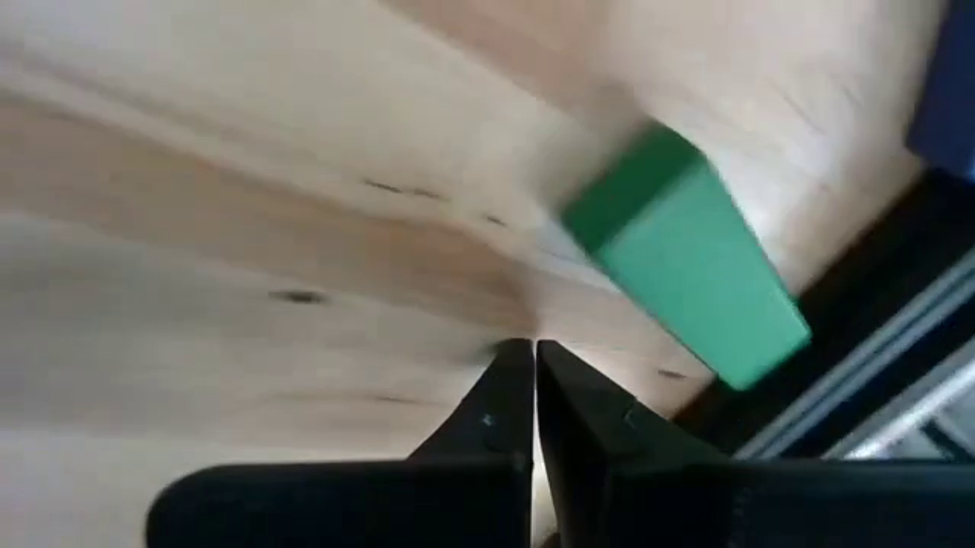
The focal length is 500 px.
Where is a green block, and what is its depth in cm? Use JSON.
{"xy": [686, 274], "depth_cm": 9.2}
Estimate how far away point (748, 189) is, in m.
0.10
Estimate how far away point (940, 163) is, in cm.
10.7
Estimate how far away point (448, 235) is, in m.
0.09
